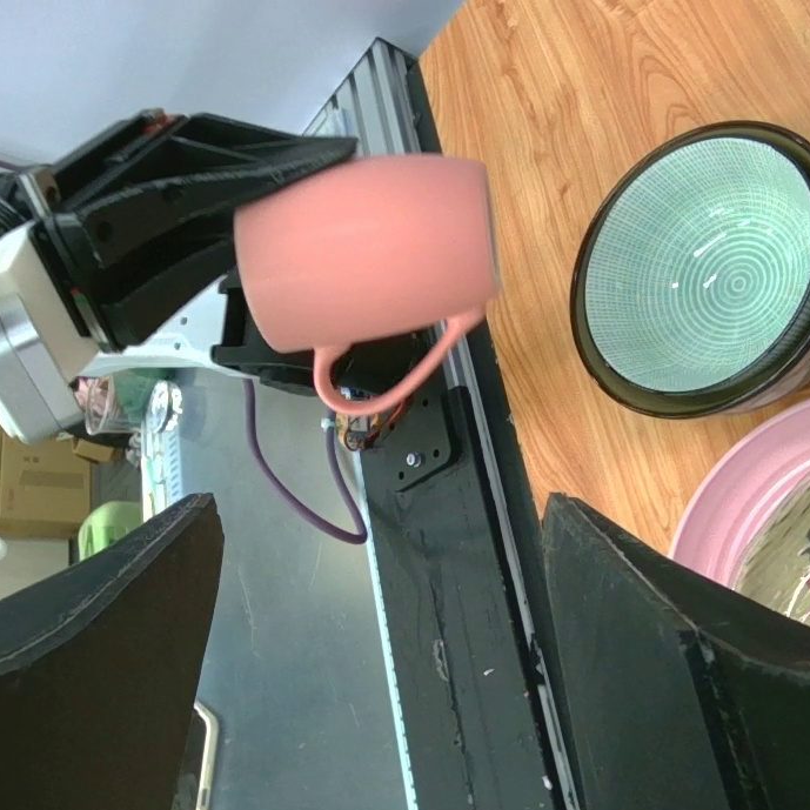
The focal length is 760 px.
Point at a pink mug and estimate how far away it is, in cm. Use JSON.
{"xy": [368, 242], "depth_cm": 30.3}
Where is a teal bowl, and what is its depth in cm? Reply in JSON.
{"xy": [717, 268], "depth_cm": 34.3}
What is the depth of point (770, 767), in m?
0.059
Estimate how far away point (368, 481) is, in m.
0.600
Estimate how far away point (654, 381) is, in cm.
33.5
